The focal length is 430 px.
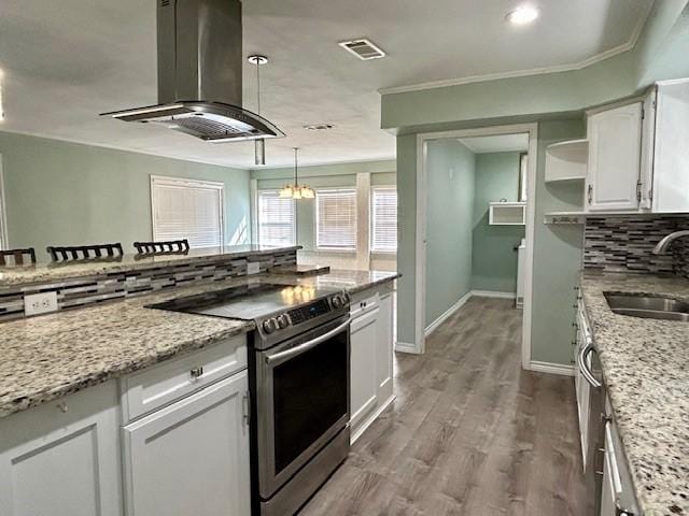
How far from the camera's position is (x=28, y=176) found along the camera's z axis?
213 inches

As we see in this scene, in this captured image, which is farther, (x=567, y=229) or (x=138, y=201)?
(x=138, y=201)

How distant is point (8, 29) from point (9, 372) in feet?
7.78

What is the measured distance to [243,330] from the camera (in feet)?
5.44

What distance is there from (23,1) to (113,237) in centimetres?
471

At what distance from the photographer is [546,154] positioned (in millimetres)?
3537

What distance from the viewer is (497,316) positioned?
5777 mm

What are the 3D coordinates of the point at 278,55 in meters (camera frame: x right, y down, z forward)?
(-0.44, -1.36, 2.91)

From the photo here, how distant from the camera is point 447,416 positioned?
295cm

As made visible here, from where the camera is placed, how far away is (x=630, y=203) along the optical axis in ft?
9.09

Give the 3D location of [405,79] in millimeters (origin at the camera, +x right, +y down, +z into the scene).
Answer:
(480, -1414, 3426)

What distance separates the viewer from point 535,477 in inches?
89.0

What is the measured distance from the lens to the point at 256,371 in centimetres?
174

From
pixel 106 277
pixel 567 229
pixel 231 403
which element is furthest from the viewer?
pixel 567 229

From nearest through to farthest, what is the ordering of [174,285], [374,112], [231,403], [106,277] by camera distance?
[231,403]
[106,277]
[174,285]
[374,112]

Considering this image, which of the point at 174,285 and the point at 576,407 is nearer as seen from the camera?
the point at 174,285

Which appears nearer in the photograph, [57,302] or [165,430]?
[165,430]

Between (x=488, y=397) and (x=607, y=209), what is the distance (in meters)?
1.58

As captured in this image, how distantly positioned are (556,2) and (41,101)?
421 cm

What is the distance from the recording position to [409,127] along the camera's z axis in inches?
148

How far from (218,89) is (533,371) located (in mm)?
3336

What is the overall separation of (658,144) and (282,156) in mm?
5866

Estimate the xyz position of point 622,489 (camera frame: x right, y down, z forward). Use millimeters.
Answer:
(570, 475, 889)
